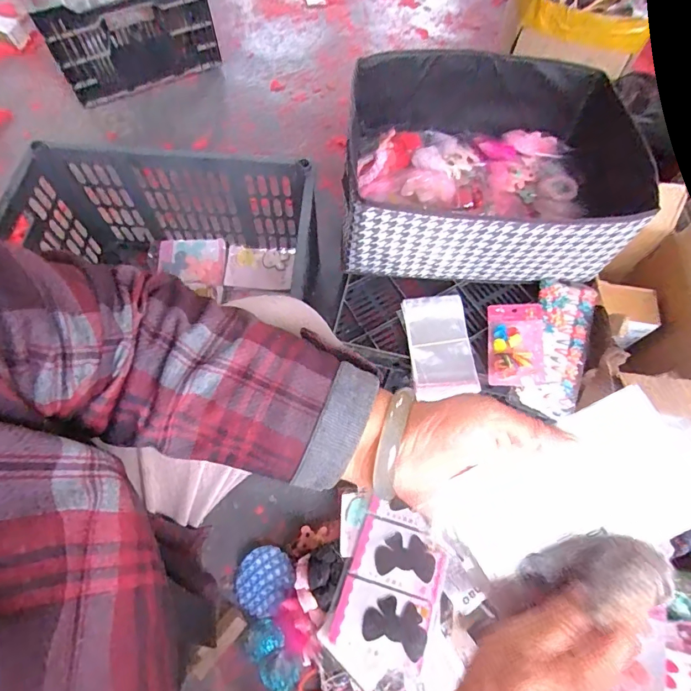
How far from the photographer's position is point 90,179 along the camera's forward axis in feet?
2.60

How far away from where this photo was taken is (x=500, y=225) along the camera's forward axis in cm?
56.1

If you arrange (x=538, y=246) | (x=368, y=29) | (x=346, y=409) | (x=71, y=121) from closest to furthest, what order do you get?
(x=346, y=409) → (x=538, y=246) → (x=71, y=121) → (x=368, y=29)

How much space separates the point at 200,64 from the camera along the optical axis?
1.22m

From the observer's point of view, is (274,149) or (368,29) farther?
(368,29)

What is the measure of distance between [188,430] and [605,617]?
26.3cm

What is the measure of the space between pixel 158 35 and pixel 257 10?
1.362 ft

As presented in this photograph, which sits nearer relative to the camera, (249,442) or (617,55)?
(249,442)

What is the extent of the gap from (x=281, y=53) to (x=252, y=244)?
0.71 m

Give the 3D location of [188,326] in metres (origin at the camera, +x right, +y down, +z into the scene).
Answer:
(-0.100, -0.012, 0.277)

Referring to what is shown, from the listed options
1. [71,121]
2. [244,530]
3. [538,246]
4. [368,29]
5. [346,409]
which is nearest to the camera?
[346,409]

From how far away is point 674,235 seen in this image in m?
0.78

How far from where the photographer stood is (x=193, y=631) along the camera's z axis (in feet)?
1.08

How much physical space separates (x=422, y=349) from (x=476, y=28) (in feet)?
4.13

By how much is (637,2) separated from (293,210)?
0.85 m

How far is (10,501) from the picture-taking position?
184mm

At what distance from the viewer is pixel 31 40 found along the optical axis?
133.6 centimetres

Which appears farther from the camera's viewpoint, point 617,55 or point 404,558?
point 617,55

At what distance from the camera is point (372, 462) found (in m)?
0.28

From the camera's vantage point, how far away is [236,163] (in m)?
0.73

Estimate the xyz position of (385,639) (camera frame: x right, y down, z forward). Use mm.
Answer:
(53, 393, 581)

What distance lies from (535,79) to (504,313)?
388mm

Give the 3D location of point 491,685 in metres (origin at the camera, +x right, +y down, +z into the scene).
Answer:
(0.078, 0.181, 0.231)
